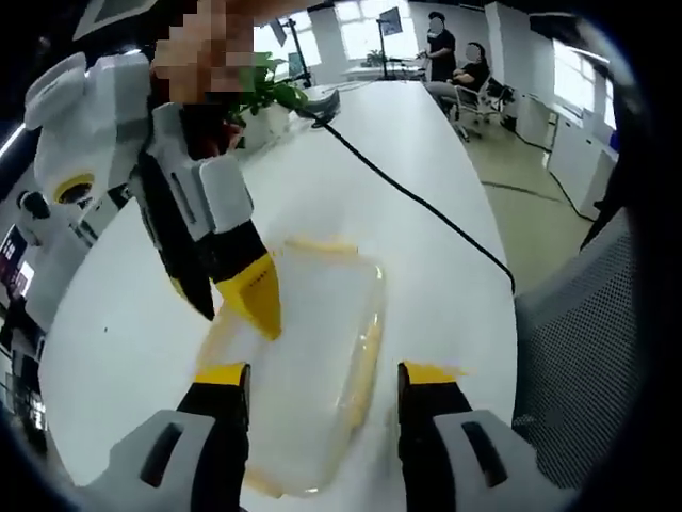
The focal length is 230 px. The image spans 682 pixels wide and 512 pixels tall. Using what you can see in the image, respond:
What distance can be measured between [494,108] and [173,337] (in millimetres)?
4466

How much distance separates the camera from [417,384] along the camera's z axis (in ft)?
0.27

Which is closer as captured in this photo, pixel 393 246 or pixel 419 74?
pixel 393 246

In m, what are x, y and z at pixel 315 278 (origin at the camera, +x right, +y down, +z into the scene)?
(-0.019, 0.023, 0.248)

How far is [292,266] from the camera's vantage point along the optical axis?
26.5 centimetres

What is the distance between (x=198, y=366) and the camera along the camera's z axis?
0.20 meters

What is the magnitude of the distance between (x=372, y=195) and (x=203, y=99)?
284 mm

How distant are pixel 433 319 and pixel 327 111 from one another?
726 mm

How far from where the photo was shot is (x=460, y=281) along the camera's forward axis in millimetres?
216

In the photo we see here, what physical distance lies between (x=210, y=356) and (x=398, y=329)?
7.77 inches

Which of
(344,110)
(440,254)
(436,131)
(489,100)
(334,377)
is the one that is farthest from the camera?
(489,100)

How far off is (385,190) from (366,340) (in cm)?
23.1

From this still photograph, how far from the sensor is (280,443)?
0.14 metres

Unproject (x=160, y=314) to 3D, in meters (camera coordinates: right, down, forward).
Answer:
(-0.249, 0.080, 0.248)

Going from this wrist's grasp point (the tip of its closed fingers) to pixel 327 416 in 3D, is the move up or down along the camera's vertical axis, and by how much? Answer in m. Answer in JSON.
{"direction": "down", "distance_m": 0.081}

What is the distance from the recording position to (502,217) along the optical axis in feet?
4.40

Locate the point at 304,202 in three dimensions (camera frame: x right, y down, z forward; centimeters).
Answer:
(-4.5, -8.7, 34.3)

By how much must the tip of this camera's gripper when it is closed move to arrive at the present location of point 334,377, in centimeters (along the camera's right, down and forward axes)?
(0.3, 5.3, 5.3)

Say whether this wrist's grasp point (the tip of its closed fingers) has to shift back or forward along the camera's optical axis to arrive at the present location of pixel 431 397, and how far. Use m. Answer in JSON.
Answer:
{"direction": "back", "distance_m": 0.054}

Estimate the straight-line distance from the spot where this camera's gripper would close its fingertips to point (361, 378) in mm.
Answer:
77

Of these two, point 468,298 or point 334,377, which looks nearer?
point 334,377

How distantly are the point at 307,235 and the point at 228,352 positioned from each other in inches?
6.89

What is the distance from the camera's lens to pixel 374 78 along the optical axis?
7.403 feet

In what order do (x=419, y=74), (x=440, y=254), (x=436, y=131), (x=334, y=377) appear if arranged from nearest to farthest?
(x=334, y=377), (x=440, y=254), (x=436, y=131), (x=419, y=74)

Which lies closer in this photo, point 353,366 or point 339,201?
point 353,366

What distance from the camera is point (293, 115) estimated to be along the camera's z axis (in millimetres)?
739

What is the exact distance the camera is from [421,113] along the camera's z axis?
22.63 inches
